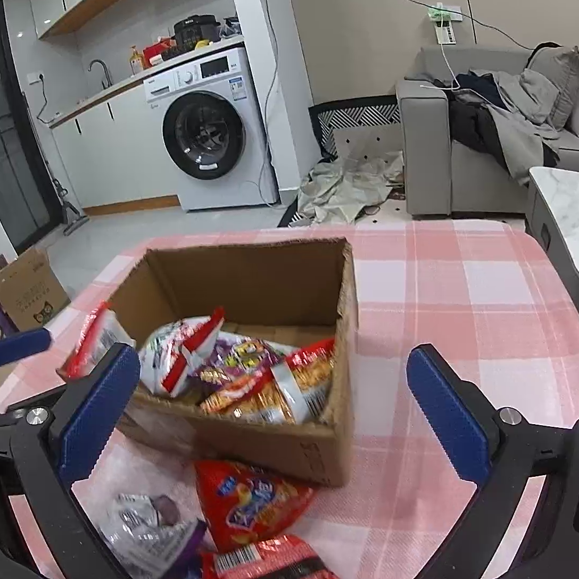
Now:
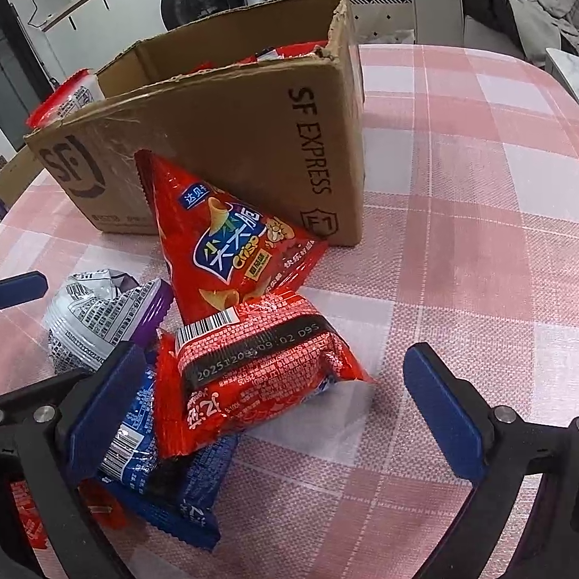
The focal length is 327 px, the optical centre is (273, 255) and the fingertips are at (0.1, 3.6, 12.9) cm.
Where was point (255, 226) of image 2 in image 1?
[269, 497]
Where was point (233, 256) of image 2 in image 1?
[254, 516]
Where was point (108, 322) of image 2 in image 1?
[162, 548]
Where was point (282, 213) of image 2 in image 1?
[288, 476]
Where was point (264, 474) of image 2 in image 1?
out of view
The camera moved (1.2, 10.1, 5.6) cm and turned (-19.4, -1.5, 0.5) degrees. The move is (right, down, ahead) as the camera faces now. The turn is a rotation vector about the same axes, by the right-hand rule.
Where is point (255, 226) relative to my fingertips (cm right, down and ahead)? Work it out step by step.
Same point in image 1: (269, 497)
Lens distortion: too large to triangulate
Depth by eye ≈ 14.9 cm
Right of the camera = (x − centre x) × depth ÷ focal length = (255 − 273) × 14.9 ÷ 327 = -0.8 cm
Down from the camera = (y − centre y) × depth ÷ focal length = (226 − 255) × 14.9 ÷ 327 = -1.3 cm
Offset = (right, down, depth) − fingertips = (-0.8, -1.3, 14.9) − (0.1, 3.6, 12.9) = (-0.9, -4.9, 2.0) cm
Would the fingertips close on that exact spot? no
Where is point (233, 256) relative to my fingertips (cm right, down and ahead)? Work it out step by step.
Same point in image 1: (254, 516)
Lens distortion: too large to triangulate
Depth by eye ≈ 14.5 cm
Right of the camera = (x − centre x) × depth ÷ focal length = (233 − 273) × 14.5 ÷ 327 = -1.8 cm
Down from the camera = (y − centre y) × depth ÷ focal length = (256 − 255) × 14.5 ÷ 327 = 0.0 cm
Offset = (right, down, depth) − fingertips = (-1.8, 0.0, 14.5) − (0.1, 3.6, 12.9) = (-1.9, -3.6, 1.6) cm
Would the fingertips close on that exact spot? no
